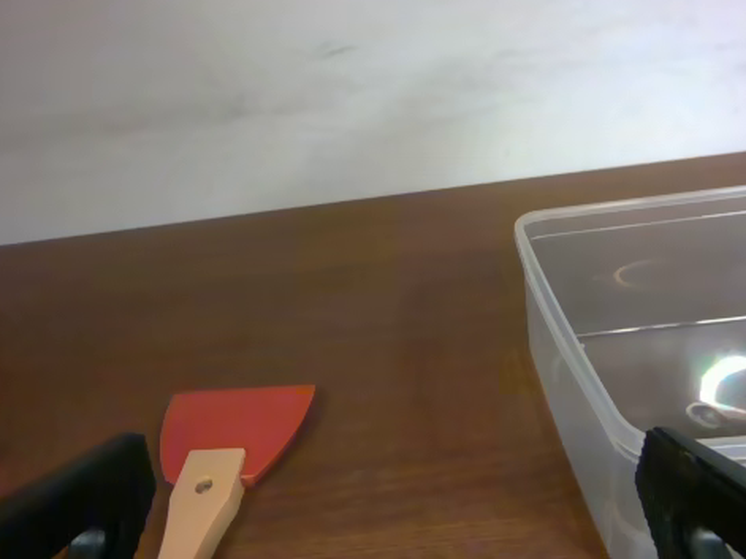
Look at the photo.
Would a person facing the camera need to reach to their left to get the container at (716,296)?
Yes
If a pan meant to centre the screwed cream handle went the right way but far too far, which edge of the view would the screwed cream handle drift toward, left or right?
Right
